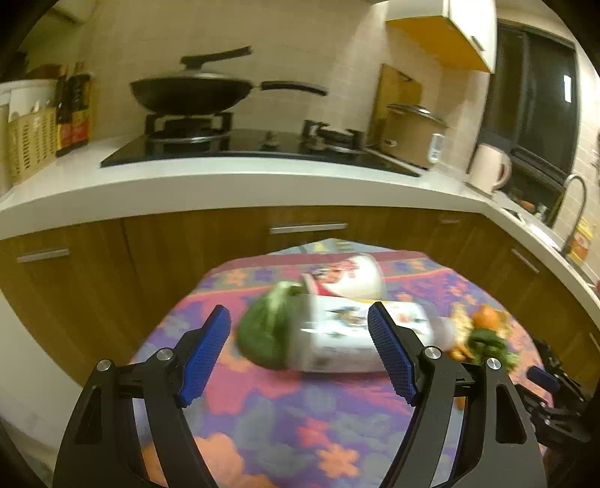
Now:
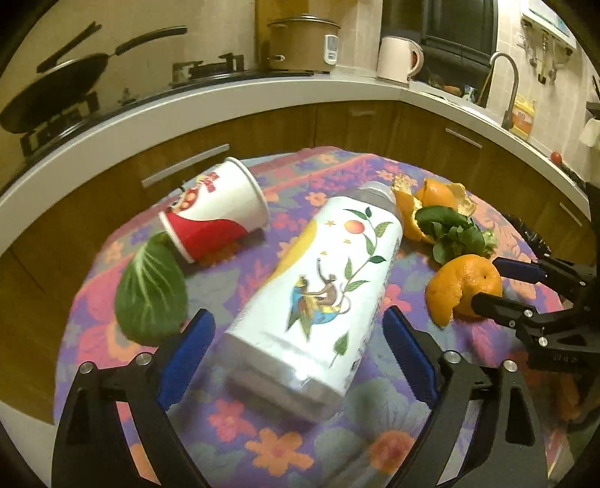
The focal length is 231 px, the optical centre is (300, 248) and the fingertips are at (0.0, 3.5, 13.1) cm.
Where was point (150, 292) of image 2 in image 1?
[276, 328]
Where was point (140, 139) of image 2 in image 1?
[282, 194]
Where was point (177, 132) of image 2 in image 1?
[313, 201]
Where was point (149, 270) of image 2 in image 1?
[282, 312]
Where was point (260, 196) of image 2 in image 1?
[381, 292]
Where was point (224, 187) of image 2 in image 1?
[361, 278]
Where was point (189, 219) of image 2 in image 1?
[331, 292]
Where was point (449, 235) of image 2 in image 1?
[486, 352]
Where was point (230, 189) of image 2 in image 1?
[364, 281]
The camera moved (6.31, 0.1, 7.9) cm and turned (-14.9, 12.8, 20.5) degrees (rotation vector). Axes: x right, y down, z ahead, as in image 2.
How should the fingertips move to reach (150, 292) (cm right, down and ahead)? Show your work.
In image 1: (276, 328)
Lens distortion: too large to triangulate
Depth: about 15.0 cm
Right of the camera: about -11.6 cm
Down from the camera: about 3.4 cm
From the fingertips = (right, down, depth) - fingertips = (-11.6, 3.4, 15.0) - (0.0, 3.5, 13.1) = (-11.6, -0.1, 1.9) cm
Would the fingertips close on that exact spot? no
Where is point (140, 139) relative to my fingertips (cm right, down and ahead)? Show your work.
In image 1: (282, 194)
Lens distortion: too large to triangulate
Depth: about 20.6 cm
Right of the camera: about -19.3 cm
Down from the camera: about -13.1 cm
From the fingertips = (right, down, depth) - fingertips = (-19.3, -13.1, 20.6) - (0.0, 3.5, 13.1) = (-19.3, -16.6, 7.5) cm
Would the fingertips close on that exact spot? no
